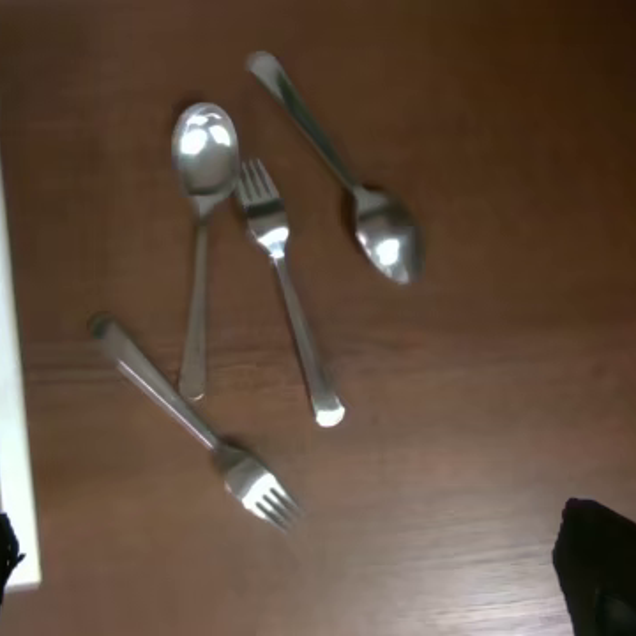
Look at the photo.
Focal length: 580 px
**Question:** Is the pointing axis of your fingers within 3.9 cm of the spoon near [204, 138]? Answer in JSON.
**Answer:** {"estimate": false}

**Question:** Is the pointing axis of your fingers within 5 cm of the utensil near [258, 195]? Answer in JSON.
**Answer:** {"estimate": true}

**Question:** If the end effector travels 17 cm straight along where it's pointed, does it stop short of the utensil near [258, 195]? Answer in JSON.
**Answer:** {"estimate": true}

